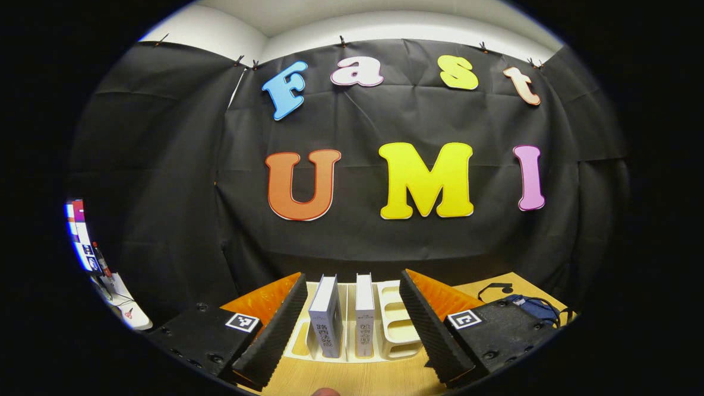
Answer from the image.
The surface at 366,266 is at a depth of 60.3 centimetres.
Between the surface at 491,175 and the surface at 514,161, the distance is 12.4 centimetres.
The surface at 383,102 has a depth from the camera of 58.7 centimetres.
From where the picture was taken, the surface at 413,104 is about 56.6 centimetres away.
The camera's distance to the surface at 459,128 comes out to 53.6 centimetres.
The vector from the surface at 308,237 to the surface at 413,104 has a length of 65.3 centimetres.
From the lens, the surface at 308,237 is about 63.1 centimetres away.
